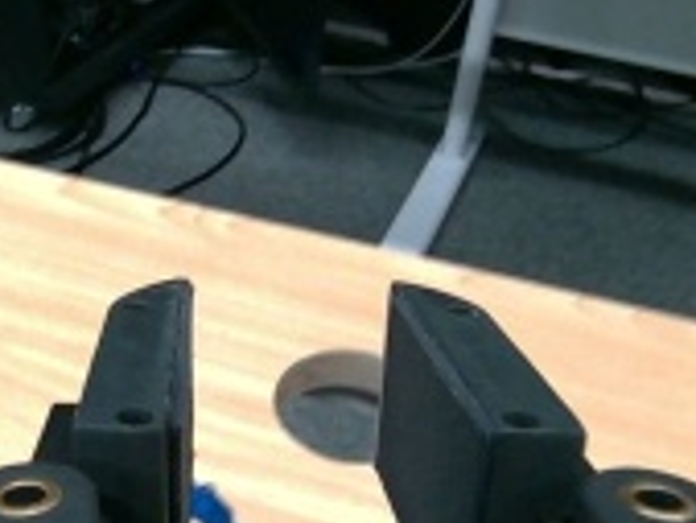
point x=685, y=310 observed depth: 139 centimetres
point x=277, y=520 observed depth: 25 centimetres
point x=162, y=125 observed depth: 166 centimetres
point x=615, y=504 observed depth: 7 centimetres
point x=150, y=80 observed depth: 180 centimetres
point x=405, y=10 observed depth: 191 centimetres
